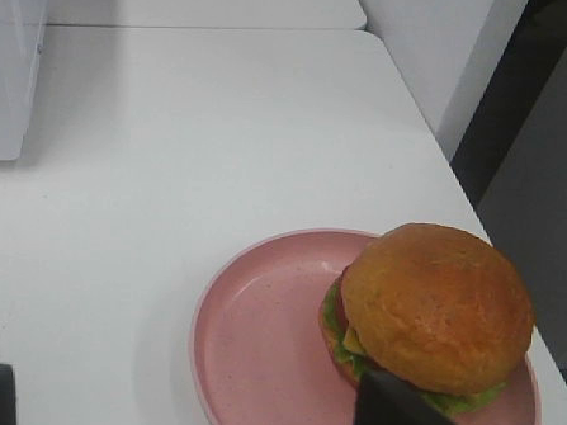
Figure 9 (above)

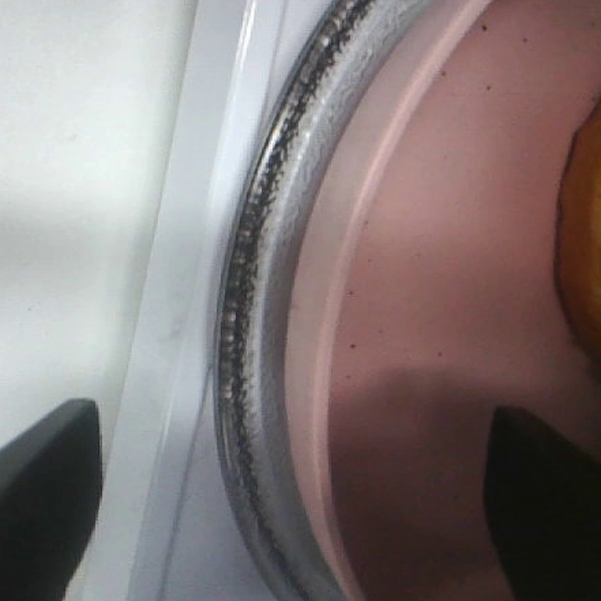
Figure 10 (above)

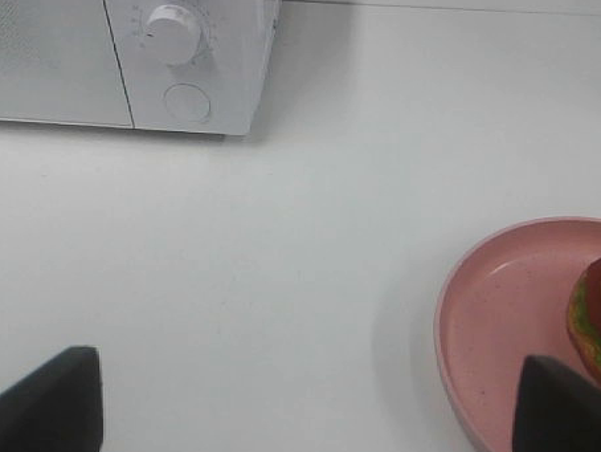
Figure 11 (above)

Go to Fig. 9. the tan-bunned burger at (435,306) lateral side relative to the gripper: right
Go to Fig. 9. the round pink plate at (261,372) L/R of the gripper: right
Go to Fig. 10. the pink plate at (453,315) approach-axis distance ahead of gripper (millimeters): 53
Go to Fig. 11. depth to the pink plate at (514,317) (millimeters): 419
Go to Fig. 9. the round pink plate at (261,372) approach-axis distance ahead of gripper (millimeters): 248
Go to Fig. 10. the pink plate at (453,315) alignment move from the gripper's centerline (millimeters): right 38; up 2
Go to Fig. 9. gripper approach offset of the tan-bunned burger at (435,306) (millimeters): 193
